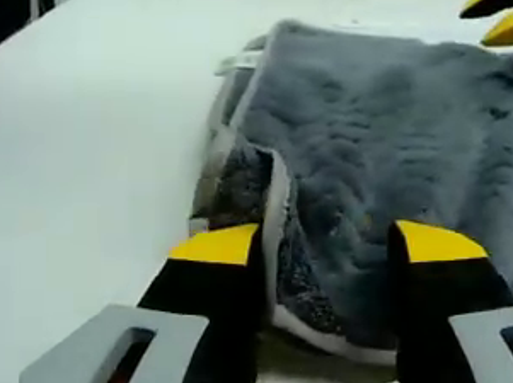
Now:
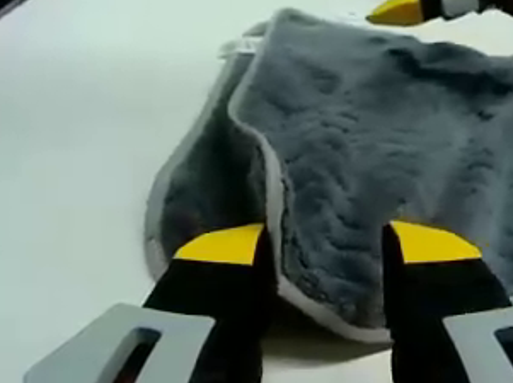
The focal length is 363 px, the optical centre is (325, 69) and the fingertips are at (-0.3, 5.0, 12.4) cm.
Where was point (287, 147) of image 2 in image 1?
[297, 162]
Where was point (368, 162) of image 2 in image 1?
[384, 171]
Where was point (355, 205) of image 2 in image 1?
[374, 218]
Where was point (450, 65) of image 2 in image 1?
[458, 65]
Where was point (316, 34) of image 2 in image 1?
[317, 45]
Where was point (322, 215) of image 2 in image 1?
[342, 231]
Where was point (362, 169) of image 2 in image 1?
[378, 179]
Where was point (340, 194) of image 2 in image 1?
[358, 208]
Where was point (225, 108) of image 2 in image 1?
[228, 124]
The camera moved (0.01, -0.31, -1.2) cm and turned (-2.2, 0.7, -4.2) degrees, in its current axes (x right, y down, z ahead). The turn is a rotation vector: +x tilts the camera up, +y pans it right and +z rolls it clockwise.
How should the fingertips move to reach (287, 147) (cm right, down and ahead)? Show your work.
Match in image 1: (297, 162)
Lens distortion: small
Without the rotation = (297, 162) rotated by (2.2, -0.7, 4.2) degrees = (287, 145)
Parallax in y = 145 - 147 = -2 px, too small to triangulate
Depth ≈ 19.9 cm
Right of the camera = (x - centre x) * depth / focal length = (287 - 325) * 19.9 / 363 = -2.1 cm
Down from the camera = (y - centre y) * depth / focal length = (147 - 69) * 19.9 / 363 = 4.3 cm
Offset = (right, down, depth) - fingertips = (-2.1, 4.3, 19.9) - (-0.3, 5.0, 12.4) = (-1.8, -0.7, 7.5) cm
Is that point where the fingertips would close? no
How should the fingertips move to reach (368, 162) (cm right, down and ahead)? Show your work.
Match in image 1: (384, 171)
Lens distortion: small
Without the rotation = (384, 171) rotated by (2.2, -0.7, 4.2) degrees = (372, 160)
Parallax in x = 372 - 368 = 4 px, too small to triangulate
Depth ≈ 20.0 cm
Right of the camera ≈ 2.5 cm
Down from the camera ≈ 5.3 cm
Offset = (right, down, depth) - fingertips = (2.5, 5.3, 20.0) - (-0.3, 5.0, 12.4) = (2.8, 0.3, 7.6) cm
Is that point where the fingertips would close? no
